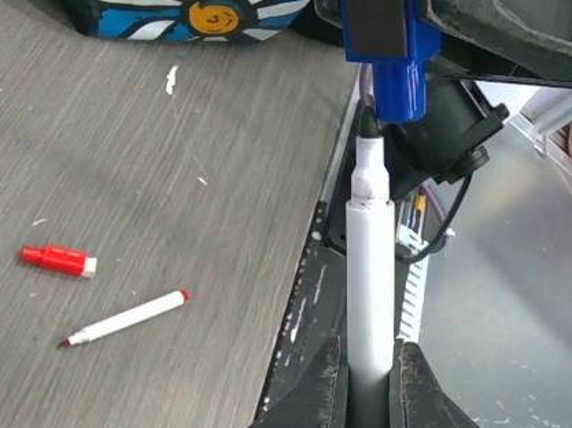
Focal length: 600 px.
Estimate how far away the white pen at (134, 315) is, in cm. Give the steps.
True size ≈ 8.5 cm
Edges: (58, 346), (188, 294)
Size in the image = √((188 - 58)² + (346 - 294)²) = 140 px
Depth = focal length · true size / size in the image = 600 · 8.5 / 140 = 36.4 cm
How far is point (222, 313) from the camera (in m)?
0.423
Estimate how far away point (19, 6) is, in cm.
41.1
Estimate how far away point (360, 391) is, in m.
0.118
